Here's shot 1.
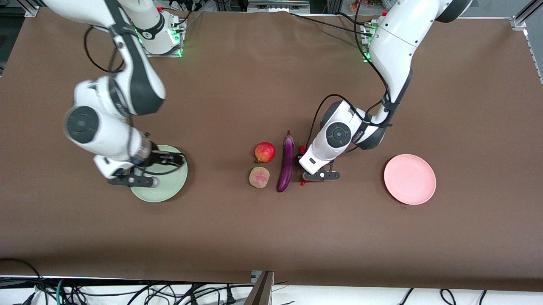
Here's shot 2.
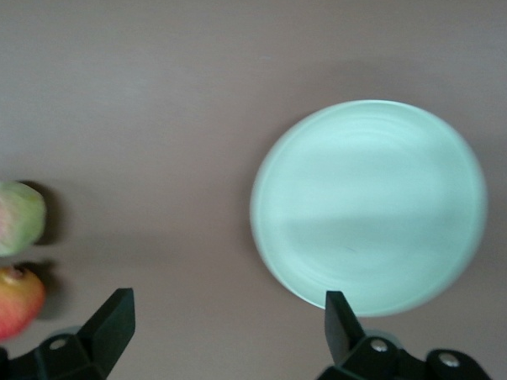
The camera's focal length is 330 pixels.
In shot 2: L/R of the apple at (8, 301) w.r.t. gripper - left
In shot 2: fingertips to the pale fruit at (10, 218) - 228mm to the left, 4mm up and 158mm forward
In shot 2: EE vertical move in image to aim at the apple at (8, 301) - down
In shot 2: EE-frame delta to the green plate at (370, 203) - 135mm to the right, 13mm up and 181mm forward
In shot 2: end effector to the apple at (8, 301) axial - 171mm
